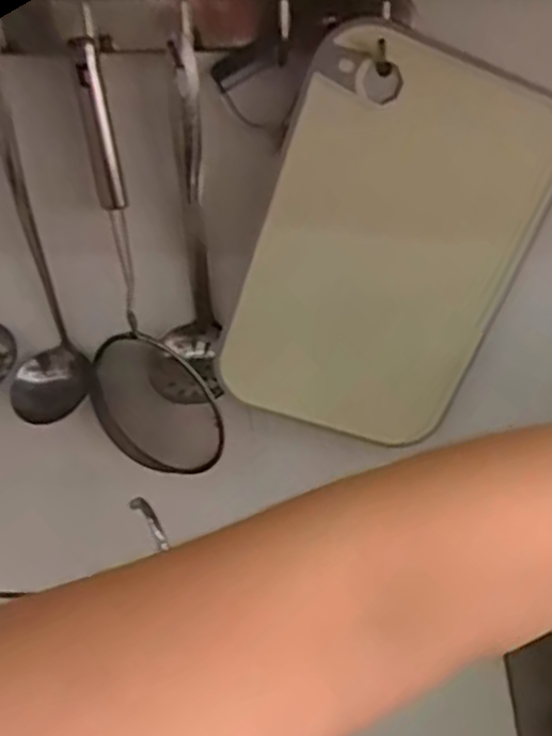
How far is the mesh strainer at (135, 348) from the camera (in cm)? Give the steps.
Endpoints: (71, 41), (212, 466)
True size: about 34.9 cm
Apparent size = sqrt((212 - 71)^2 + (466 - 41)^2) = 448 px
Focal length: about 710 px
Distance from the camera = focal length * true size / apparent size = 710 * 34.9 / 448 = 55.3 cm
